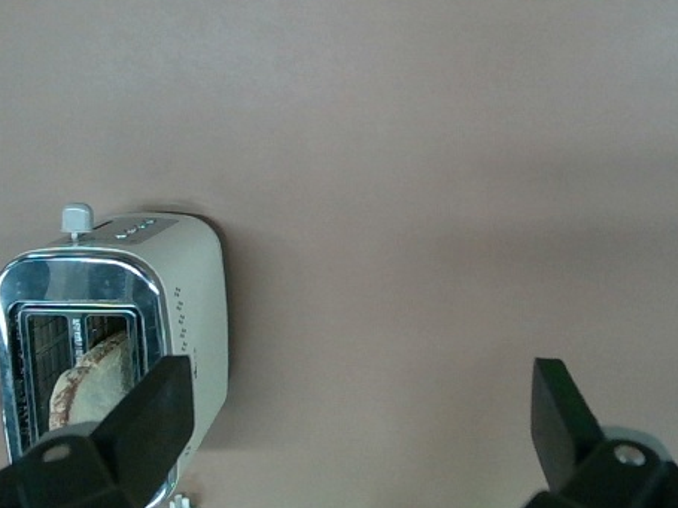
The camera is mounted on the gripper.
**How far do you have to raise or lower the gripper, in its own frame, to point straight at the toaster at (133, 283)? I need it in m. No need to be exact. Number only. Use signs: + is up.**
-0.06

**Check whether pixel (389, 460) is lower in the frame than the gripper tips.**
yes

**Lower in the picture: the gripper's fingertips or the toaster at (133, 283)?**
the gripper's fingertips

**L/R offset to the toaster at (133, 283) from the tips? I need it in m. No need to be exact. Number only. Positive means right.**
-0.22

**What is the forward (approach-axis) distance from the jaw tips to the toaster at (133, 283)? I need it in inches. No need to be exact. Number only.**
13

